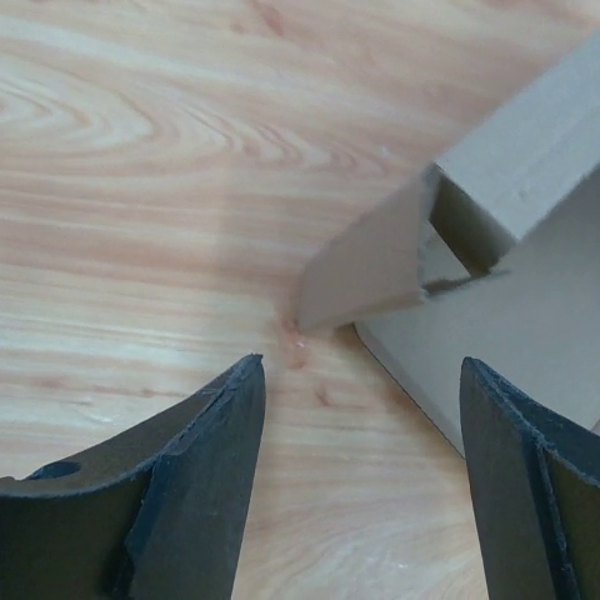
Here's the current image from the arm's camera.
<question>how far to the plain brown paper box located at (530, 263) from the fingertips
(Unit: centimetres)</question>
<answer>18.5 centimeters</answer>
